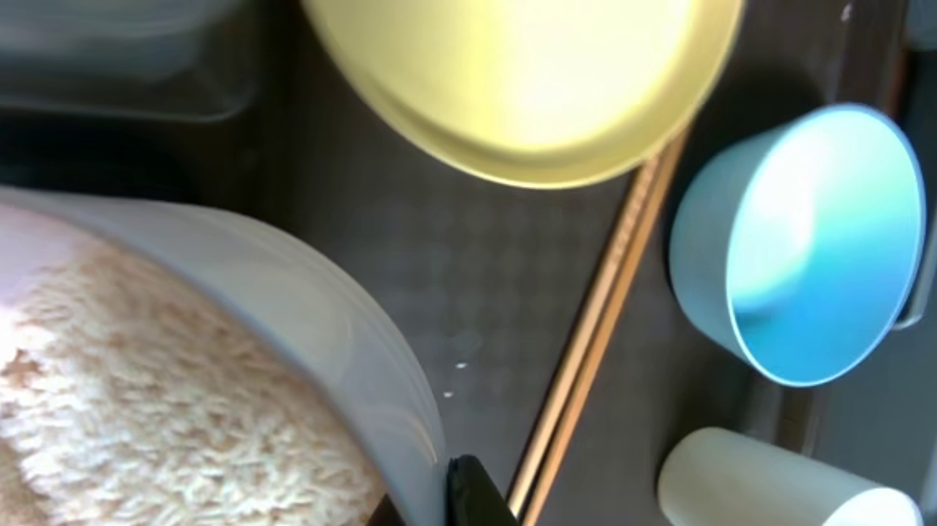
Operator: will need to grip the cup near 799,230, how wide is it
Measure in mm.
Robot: I'd say 115 millimeters.
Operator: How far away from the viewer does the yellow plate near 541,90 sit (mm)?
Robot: 215 millimeters from the camera.
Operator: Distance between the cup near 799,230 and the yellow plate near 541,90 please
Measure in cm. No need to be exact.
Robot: Best guess: 17 centimeters.
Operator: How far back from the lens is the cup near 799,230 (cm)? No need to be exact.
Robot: 28 centimeters from the camera.
